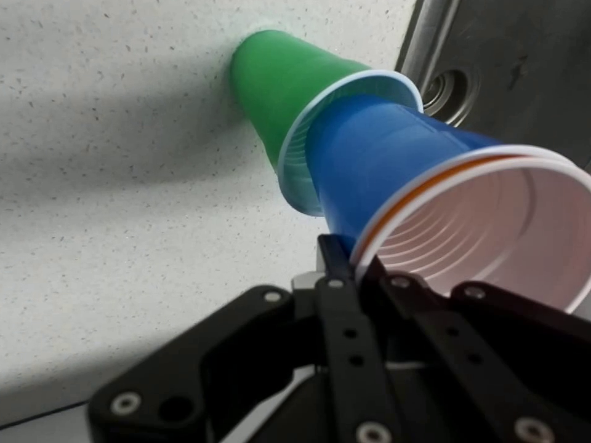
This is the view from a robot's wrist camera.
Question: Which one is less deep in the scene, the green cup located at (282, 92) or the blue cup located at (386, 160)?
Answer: The blue cup is closest.

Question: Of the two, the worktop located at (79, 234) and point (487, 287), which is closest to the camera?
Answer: The nearer one is point (487, 287).

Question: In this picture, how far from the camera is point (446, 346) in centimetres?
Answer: 9.6 centimeters or so.

